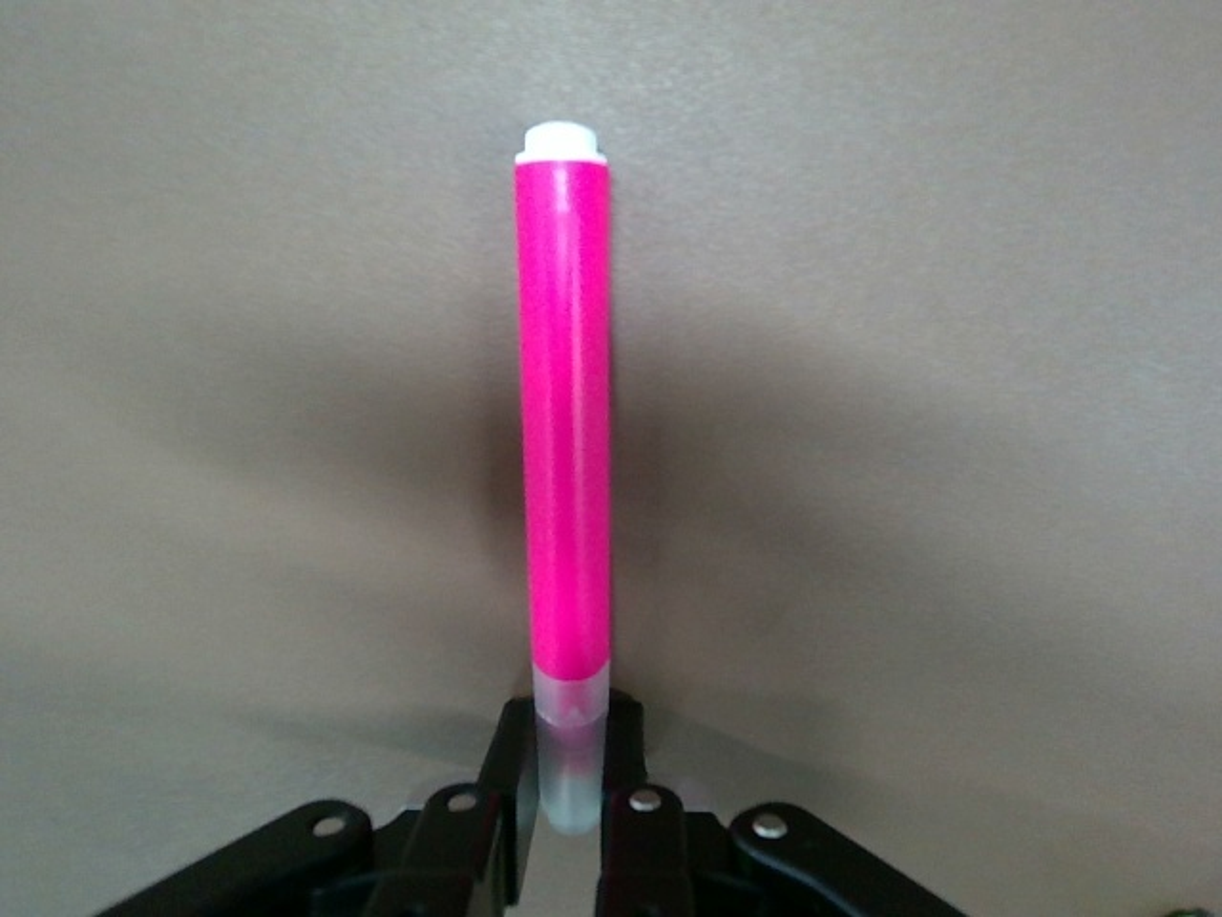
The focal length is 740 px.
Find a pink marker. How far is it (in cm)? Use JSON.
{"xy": [562, 167], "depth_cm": 11.1}
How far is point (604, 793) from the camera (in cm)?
12.6
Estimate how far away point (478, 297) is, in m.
0.130
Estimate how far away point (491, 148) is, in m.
0.123
